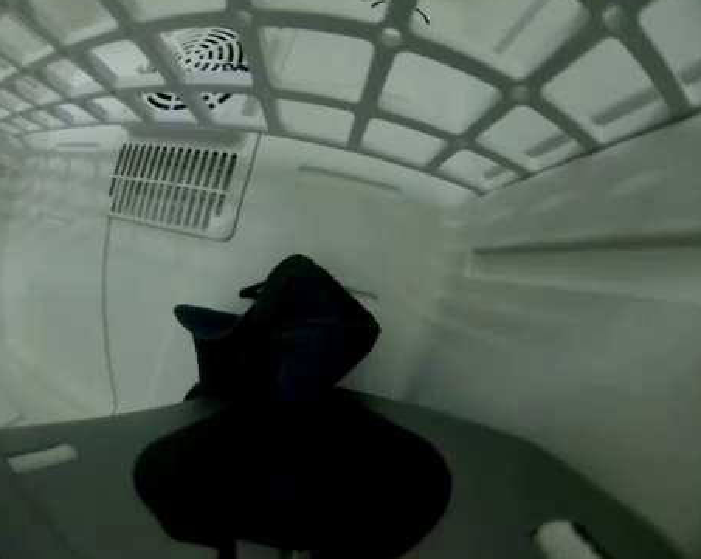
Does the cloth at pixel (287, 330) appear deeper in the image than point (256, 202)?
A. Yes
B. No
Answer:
B
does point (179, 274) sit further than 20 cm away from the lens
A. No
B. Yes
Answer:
A
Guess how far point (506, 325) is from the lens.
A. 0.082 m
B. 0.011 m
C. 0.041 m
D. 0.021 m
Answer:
A
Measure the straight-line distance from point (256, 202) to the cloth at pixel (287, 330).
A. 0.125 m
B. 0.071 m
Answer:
B
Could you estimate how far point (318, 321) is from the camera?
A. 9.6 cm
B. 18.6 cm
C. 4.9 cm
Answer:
A
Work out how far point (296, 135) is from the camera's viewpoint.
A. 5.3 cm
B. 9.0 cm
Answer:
B
